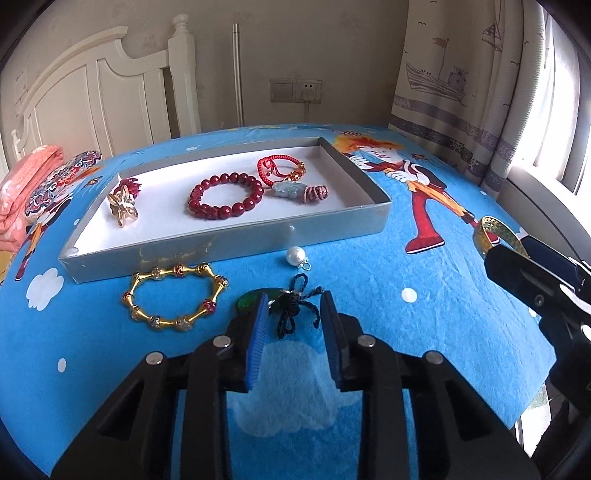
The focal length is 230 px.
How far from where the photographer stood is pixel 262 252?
0.556ft

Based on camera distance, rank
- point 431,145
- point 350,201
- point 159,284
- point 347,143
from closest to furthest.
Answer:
point 159,284 → point 350,201 → point 347,143 → point 431,145

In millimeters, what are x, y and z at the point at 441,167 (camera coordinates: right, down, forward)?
(263, -135, 331)

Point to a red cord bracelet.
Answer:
(281, 168)

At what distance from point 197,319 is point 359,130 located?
49.4cm

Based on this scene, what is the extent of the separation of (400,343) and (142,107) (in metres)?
0.974

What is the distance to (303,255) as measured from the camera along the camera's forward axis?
15.9cm

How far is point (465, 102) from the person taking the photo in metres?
0.355

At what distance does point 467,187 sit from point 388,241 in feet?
0.778

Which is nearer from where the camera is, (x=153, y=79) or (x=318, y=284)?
(x=318, y=284)

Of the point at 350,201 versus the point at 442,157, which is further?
the point at 442,157

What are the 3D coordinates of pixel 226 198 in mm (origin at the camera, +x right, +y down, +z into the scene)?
(-70, -46, 224)

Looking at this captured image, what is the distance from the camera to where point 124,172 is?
23.7cm

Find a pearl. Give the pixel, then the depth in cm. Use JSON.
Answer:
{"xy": [296, 256], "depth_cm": 15.7}

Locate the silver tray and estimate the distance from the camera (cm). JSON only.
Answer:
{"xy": [229, 240], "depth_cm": 15.2}

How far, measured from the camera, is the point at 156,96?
1.895 feet

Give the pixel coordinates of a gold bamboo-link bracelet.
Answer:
(177, 295)

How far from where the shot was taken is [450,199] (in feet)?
0.812

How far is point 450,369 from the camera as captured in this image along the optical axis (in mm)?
55

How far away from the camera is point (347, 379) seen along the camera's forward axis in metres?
0.063

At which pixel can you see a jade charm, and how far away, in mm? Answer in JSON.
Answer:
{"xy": [292, 190], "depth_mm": 213}

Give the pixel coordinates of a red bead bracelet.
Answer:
(225, 198)
